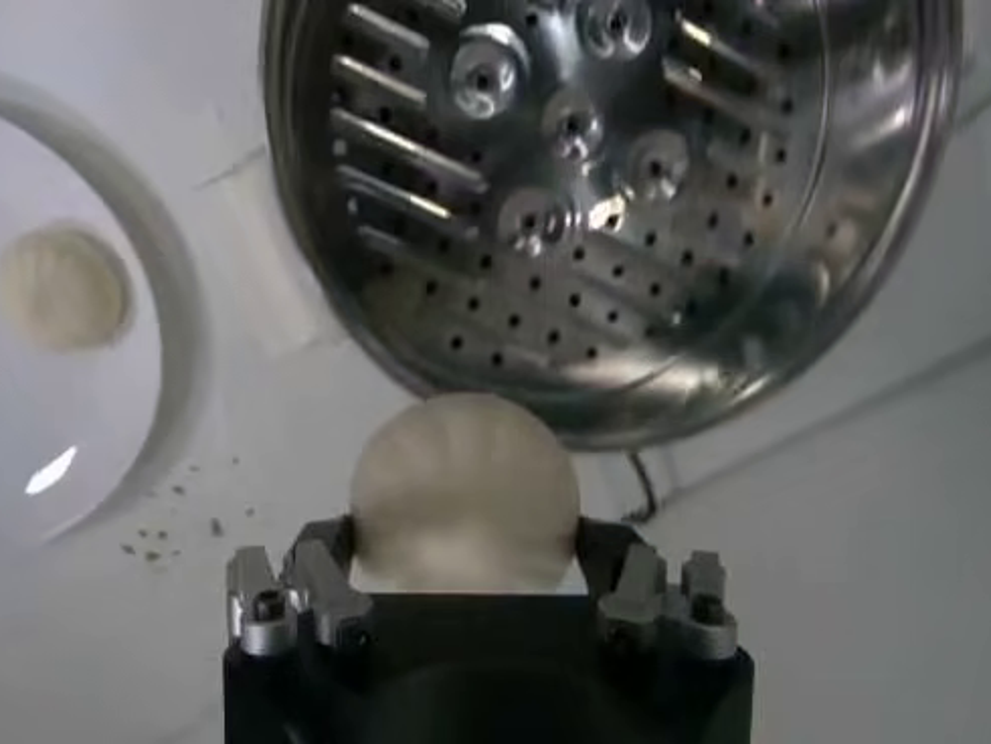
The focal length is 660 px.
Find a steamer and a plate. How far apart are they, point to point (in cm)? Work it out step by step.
Steamer: at (607, 193), depth: about 34.5 cm
Plate: at (83, 405), depth: about 48.2 cm
Gap across the image: about 36.6 cm
Depth gap = 48.2 - 34.5 = 13.7 cm
Distance = sqrt(gap across the image^2 + depth gap^2) = sqrt(36.6^2 + 13.7^2) = 39.1 cm
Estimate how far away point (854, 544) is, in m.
0.614
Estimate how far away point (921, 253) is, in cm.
54.6
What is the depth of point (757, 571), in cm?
60.7
